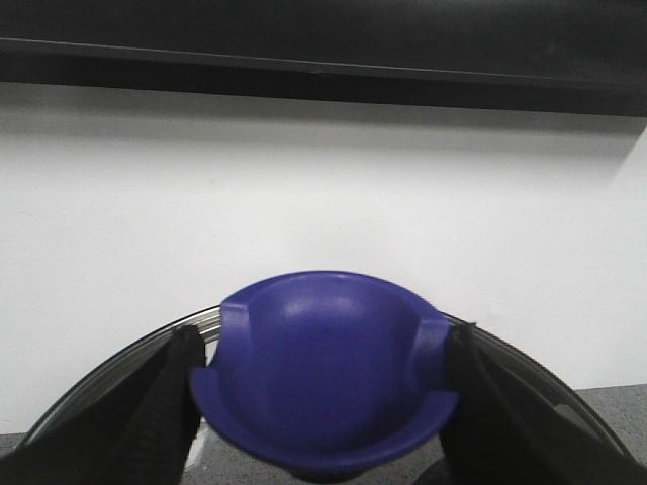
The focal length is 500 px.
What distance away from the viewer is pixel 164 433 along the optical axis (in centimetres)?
8.6

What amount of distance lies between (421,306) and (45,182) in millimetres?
316

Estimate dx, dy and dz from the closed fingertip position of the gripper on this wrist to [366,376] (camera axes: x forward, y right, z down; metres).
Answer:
(0.004, 0.011, 0.004)

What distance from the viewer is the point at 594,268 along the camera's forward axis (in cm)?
48.1

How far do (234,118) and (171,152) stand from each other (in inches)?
2.00

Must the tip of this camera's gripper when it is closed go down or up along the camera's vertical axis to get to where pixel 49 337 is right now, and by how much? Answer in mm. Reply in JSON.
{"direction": "down", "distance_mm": 58}

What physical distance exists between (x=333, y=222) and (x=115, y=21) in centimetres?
21.2

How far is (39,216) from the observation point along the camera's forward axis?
1.171 ft

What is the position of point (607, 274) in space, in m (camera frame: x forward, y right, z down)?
(0.486, 0.273, 0.050)

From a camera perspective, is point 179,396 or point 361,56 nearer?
point 179,396

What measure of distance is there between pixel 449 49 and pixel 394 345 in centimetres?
25.0

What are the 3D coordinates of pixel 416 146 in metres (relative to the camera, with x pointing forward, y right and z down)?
(0.398, 0.073, -0.061)

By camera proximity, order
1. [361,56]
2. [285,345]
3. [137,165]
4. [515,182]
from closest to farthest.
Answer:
[285,345] → [361,56] → [137,165] → [515,182]

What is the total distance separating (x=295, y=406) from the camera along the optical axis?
114 mm

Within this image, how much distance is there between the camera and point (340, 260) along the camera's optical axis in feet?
1.393

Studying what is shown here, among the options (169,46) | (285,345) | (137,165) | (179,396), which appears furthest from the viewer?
(137,165)

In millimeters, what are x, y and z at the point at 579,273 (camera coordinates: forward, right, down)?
(480, 244, 49)

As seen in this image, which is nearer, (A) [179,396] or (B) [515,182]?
(A) [179,396]

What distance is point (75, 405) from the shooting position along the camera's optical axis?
147 mm

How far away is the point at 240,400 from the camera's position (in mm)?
107

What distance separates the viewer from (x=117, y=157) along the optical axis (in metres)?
0.352

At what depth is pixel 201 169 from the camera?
368mm

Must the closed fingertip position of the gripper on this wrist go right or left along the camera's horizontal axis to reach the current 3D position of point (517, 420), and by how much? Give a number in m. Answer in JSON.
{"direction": "right", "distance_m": 0.030}

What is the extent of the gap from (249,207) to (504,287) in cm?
25.3

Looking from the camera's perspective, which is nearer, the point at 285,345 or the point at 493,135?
the point at 285,345

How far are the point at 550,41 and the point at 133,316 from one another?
0.370 meters

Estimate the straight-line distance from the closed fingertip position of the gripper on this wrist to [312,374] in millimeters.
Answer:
7
